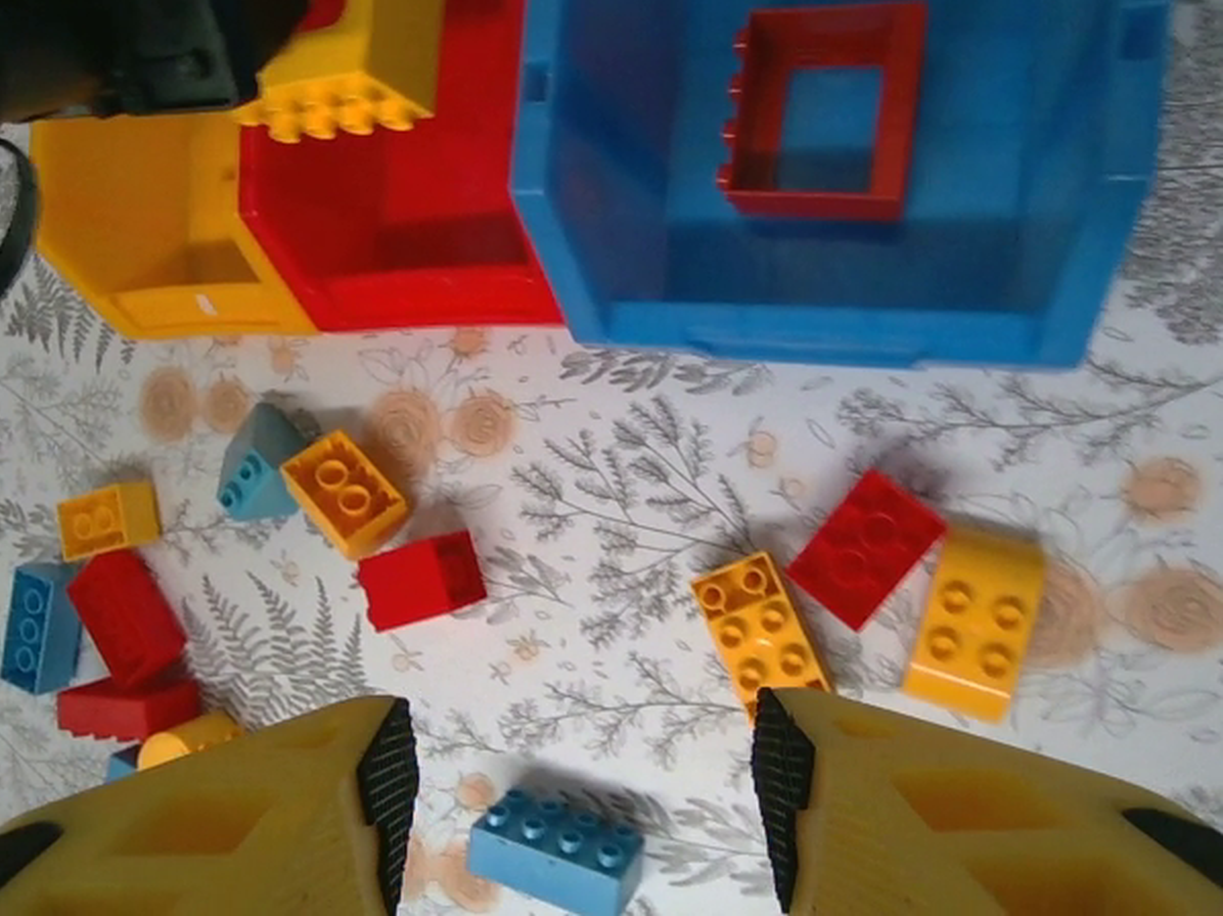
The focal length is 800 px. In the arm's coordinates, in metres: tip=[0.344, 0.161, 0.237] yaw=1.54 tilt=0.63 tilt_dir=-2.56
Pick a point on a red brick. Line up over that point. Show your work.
Red brick: at (870, 542)
Going straight down, the gripper lands at: (799, 557)
Error right in the image: about 0.023 m
Error up in the image: about 0.006 m
Image right, in the arm's axes = (cos(yaw), sin(yaw)) = (cos(1.54), sin(1.54)) = (0.031, 1.000)
Image up, in the arm's axes = (-sin(yaw), cos(yaw)) = (-1.000, 0.031)
Move = error right * image right + error up * image up = 0.023 * (0.031, 1.000) + 0.006 * (-1.000, 0.031) = (-0.005, 0.023) m
Target = tip + move = (0.344, 0.161) + (-0.005, 0.023) = (0.339, 0.184) m
Distance to move = sqrt((-0.005)^2 + 0.023^2) = 0.024 m
Already lined up (within 0.02 m)? 0.024 >= 0.02, so no
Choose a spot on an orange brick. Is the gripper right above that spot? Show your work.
Orange brick: at (761, 630)
Going straight down, the gripper lands at: (799, 557)
Error right in the image: about -0.015 m
Error up in the image: about -0.026 m
Image right, in the arm's axes = (cos(yaw), sin(yaw)) = (cos(1.54), sin(1.54)) = (0.031, 1.000)
Image up, in the arm's axes = (-sin(yaw), cos(yaw)) = (-1.000, 0.031)
Move = error right * image right + error up * image up = -0.015 * (0.031, 1.000) + (-0.026) * (-1.000, 0.031) = (0.026, -0.016) m
Target = tip + move = (0.344, 0.161) + (0.026, -0.016) = (0.370, 0.145) m
Distance to move = sqrt(0.026^2 + (-0.016)^2) = 0.031 m
Lined up (within 0.02 m)? 0.031 >= 0.02, so no
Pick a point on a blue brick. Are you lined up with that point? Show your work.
Blue brick: at (555, 849)
Going straight down, the gripper lands at: (799, 557)
Error right in the image: about -0.095 m
Error up in the image: about -0.112 m
Image right, in the arm's axes = (cos(yaw), sin(yaw)) = (cos(1.54), sin(1.54)) = (0.031, 1.000)
Image up, in the arm's axes = (-sin(yaw), cos(yaw)) = (-1.000, 0.031)
Move = error right * image right + error up * image up = -0.095 * (0.031, 1.000) + (-0.112) * (-1.000, 0.031) = (0.109, -0.098) m
Target = tip + move = (0.344, 0.161) + (0.109, -0.098) = (0.453, 0.063) m
Distance to move = sqrt(0.109^2 + (-0.098)^2) = 0.147 m
Lined up (within 0.02 m)? 0.147 >= 0.02, so no
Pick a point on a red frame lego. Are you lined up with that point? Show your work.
Red frame lego: at (900, 107)
Going straight down, the gripper lands at: (799, 557)
Error right in the image: about 0.040 m
Error up in the image: about 0.146 m
Image right, in the arm's axes = (cos(yaw), sin(yaw)) = (cos(1.54), sin(1.54)) = (0.031, 1.000)
Image up, in the arm's axes = (-sin(yaw), cos(yaw)) = (-1.000, 0.031)
Move = error right * image right + error up * image up = 0.040 * (0.031, 1.000) + 0.146 * (-1.000, 0.031) = (-0.145, 0.045) m
Target = tip + move = (0.344, 0.161) + (-0.145, 0.045) = (0.199, 0.206) m
Distance to move = sqrt((-0.145)^2 + 0.045^2) = 0.152 m
Lined up (within 0.02 m)? 0.152 >= 0.02, so no
